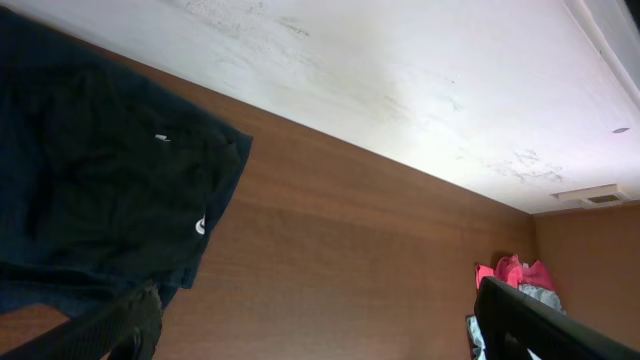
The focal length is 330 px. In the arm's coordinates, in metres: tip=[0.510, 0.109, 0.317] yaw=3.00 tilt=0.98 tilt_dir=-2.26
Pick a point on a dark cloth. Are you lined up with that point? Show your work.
Dark cloth: at (123, 161)
Where the gripper would land if lowered straight down: (131, 290)
Gap right in the picture ≈ -0.036 m
Gap up in the picture ≈ 0.119 m
Picture right, in the arm's axes = (cos(yaw), sin(yaw)) = (cos(3.00), sin(3.00)) = (-0.990, 0.141)
Picture up, in the arm's axes = (-sin(yaw), cos(yaw)) = (-0.141, -0.990)
Move = gap right · picture right + gap up · picture up = -0.036 · (-0.990, 0.141) + 0.119 · (-0.141, -0.990) = (0.019, -0.123) m
Goal = tip + move = (0.510, 0.109) + (0.019, -0.123) = (0.529, -0.014) m
Distance to move = √(0.019² + (-0.123)²) = 0.124 m
Lined up (within 0.02 m)? 0.124 ≥ 0.02, so no
